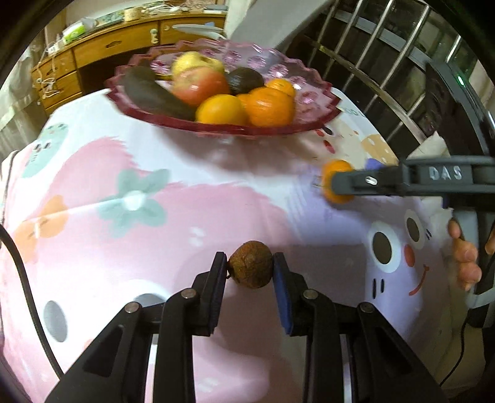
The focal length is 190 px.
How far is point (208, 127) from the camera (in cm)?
11.3
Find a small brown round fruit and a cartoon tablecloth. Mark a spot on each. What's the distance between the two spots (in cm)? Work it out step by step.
Small brown round fruit: pixel (251, 264), depth ≈ 11.4 cm
Cartoon tablecloth: pixel (155, 242), depth ≈ 14.2 cm
Offset in the image plane ≈ 7.8 cm
Depth offset = 14.2 - 11.4 = 2.8 cm
Total distance = √(offset in the image plane² + depth offset²) = √(7.8² + 2.8²) = 8.3 cm
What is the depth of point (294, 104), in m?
0.154
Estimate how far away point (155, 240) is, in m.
0.142
